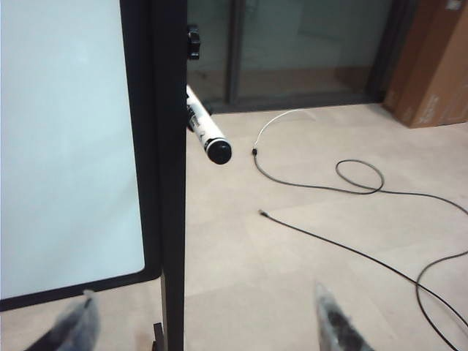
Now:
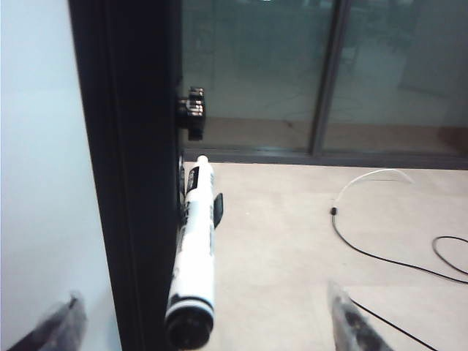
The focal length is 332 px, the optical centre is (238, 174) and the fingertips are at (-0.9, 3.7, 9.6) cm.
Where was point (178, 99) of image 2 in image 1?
[185, 29]
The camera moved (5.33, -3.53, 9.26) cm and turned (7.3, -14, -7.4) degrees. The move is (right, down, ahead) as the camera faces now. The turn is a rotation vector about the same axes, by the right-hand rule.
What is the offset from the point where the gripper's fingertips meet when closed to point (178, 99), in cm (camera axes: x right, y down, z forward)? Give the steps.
Same point in image 1: (185, 29)
Lens distortion: small
Without the rotation = (185, 29) rotated by (-7.3, 14, 7.4) degrees = (283, 77)
Disparity in x = 283 − 178 = 105 px
Pixels from centre = 283 − 238 = 45 px
Depth = (focal length × move right − pixels from centre × move ahead) ÷ disparity = (332 × 5.33 − 45 × 9.26) ÷ 105 = (1769.56 − 416.7) ÷ 105 = 1352.86 ÷ 105 = 12.9 cm
Right of the camera = (x − centre x) × depth ÷ focal length = (178 − 238) × 12.9 ÷ 332 = -2.3 cm
Down from the camera = (y − centre y) × depth ÷ focal length = (99 − 174) × 12.9 ÷ 332 = -2.9 cm
Offset = (right, down, depth) − fingertips = (-2.3, -2.9, 12.9) − (-0.9, 3.7, 9.6) = (-1.4, -6.6, 3.3) cm
Between the fingers? no
